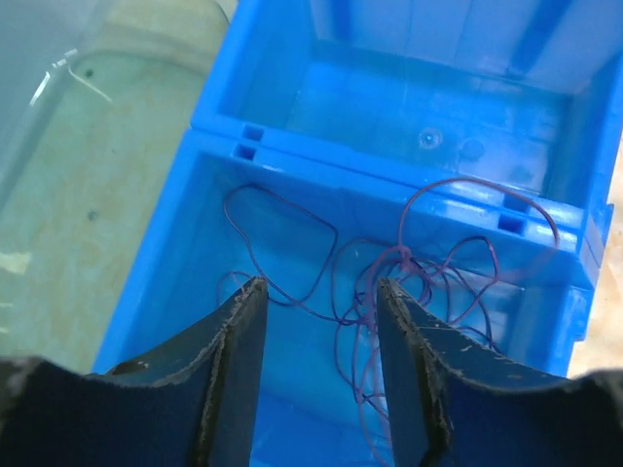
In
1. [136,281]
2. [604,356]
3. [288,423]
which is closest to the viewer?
[136,281]

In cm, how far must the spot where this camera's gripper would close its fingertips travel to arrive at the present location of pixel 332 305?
15.9

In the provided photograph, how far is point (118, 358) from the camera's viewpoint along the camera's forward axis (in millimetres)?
207

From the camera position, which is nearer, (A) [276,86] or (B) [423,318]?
(B) [423,318]

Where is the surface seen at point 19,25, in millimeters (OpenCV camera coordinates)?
(-235, -168, 341)

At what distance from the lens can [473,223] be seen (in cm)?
19.5

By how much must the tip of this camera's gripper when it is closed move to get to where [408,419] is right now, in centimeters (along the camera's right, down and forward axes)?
(1.8, 2.3, -5.6)

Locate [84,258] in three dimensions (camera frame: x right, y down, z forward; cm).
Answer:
(-18.5, 2.0, 34.5)

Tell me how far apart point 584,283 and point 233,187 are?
21.0 centimetres

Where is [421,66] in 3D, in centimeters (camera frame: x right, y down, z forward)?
(8.7, -13.3, 33.1)

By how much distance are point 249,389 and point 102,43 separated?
0.381 metres

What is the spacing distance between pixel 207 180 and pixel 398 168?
0.106 m

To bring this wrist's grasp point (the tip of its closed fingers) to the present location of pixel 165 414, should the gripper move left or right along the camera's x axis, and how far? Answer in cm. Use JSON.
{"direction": "left", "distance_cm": 2.3}

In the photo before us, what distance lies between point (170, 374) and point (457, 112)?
309 millimetres

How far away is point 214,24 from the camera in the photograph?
36.8 cm

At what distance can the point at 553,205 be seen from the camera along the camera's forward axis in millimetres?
191

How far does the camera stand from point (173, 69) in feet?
1.208

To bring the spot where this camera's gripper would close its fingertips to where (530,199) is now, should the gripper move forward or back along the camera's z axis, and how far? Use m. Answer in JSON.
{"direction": "forward", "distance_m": 0.044}

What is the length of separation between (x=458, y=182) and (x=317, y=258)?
13.8cm

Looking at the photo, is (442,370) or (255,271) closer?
(442,370)

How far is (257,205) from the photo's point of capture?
30.3cm

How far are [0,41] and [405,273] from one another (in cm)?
36.7

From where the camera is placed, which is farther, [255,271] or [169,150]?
[169,150]

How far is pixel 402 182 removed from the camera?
0.203m

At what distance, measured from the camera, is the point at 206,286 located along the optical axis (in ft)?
0.911

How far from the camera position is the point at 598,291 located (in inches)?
11.14

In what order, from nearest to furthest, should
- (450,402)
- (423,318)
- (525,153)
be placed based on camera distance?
(450,402)
(423,318)
(525,153)
